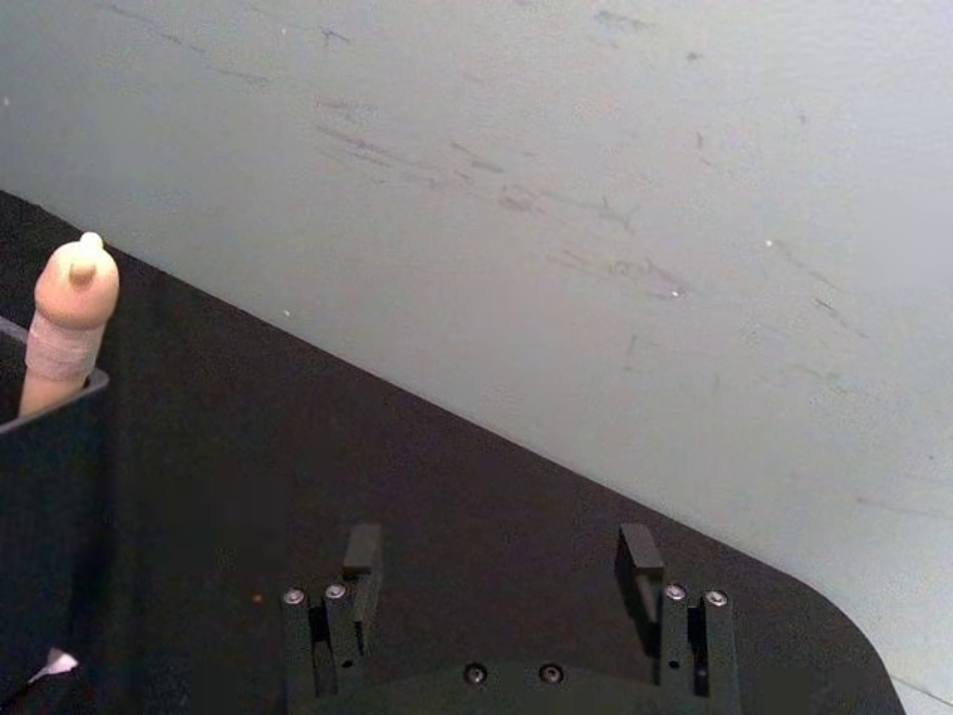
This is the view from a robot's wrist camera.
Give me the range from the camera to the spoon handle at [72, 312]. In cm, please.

I'd say 14.1 centimeters.

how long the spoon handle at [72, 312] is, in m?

Somewhere around 0.046 meters.

